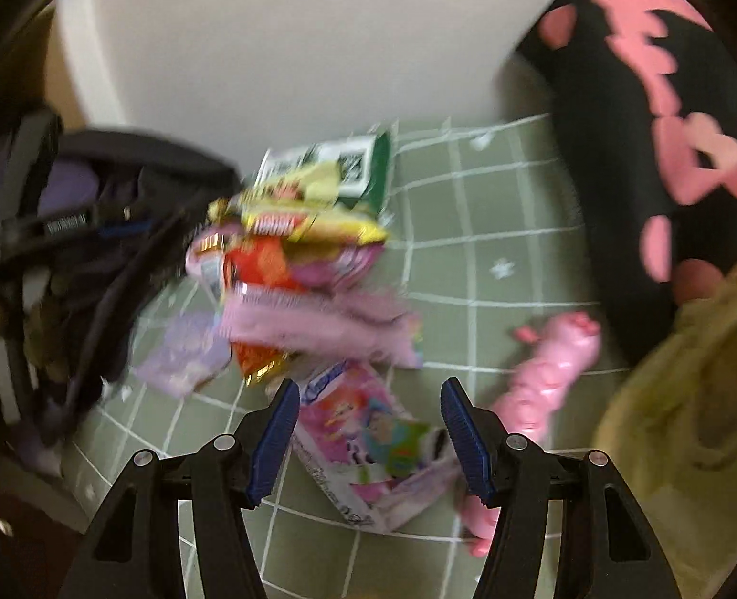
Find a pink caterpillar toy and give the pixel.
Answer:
(546, 368)

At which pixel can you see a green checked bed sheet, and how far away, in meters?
[489,229], 0.197 meters

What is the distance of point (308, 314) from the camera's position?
0.520 feet

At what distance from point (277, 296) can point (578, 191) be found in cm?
18.9

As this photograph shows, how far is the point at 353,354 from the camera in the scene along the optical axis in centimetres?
16.3

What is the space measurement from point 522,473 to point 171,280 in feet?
1.10

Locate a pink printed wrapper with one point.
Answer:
(365, 435)

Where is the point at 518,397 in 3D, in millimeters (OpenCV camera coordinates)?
(82, 53, 140)

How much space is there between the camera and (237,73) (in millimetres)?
225

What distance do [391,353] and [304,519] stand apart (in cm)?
11.1

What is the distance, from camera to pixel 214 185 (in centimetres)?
30.2

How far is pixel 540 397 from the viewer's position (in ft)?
0.44

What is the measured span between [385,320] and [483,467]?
0.390 feet

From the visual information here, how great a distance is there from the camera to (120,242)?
0.828 feet

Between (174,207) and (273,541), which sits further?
(174,207)

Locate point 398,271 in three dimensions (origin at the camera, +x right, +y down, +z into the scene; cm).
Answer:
(2.4, -2.2, 23.1)

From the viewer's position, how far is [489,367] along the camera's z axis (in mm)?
175

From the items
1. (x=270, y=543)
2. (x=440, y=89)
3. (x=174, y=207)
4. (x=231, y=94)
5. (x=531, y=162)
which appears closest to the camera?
(x=270, y=543)

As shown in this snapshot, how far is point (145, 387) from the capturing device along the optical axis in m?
0.19
